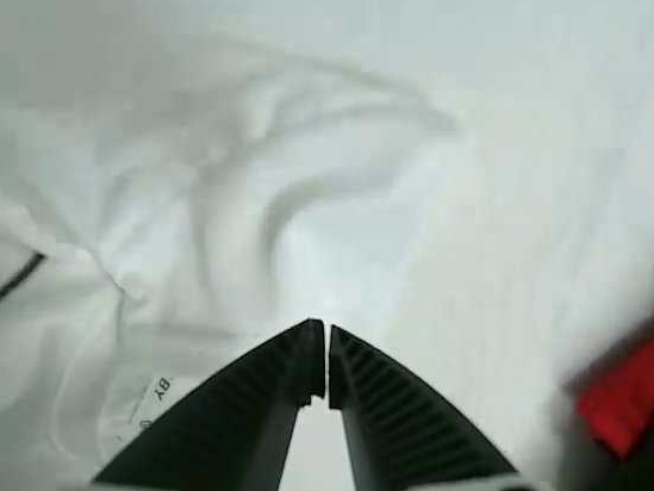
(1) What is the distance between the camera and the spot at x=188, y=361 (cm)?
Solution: 21.7 centimeters
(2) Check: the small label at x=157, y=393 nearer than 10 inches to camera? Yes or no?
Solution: yes
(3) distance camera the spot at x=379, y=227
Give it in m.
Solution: 0.203 meters
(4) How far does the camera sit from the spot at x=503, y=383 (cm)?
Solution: 21.7 centimeters
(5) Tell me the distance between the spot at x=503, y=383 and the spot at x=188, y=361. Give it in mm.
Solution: 127 millimeters
